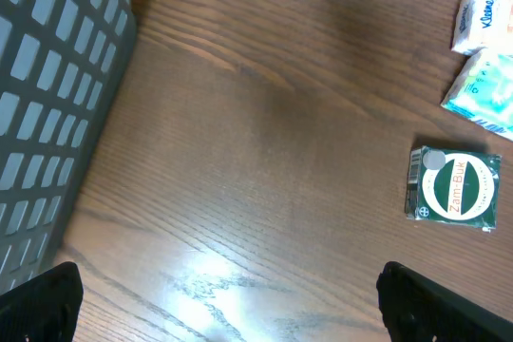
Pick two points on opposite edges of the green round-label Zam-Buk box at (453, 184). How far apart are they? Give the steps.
Physical size ≈ 6.0 cm
Edge pixels: (449, 222), (457, 151)
Apparent size = √((457 − 449)² + (222 − 151)²) = 71 px
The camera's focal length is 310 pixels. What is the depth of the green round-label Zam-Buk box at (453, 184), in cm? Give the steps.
Depth = focal length × physical size ÷ apparent size = 310 × 6.0 ÷ 71 = 26.2 cm
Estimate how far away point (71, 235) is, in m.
0.322
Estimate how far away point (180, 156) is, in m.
0.312
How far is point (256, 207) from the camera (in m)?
0.300
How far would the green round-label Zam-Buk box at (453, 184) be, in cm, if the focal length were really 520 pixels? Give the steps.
Depth = focal length × physical size ÷ apparent size = 520 × 6.0 ÷ 71 = 43.9 cm
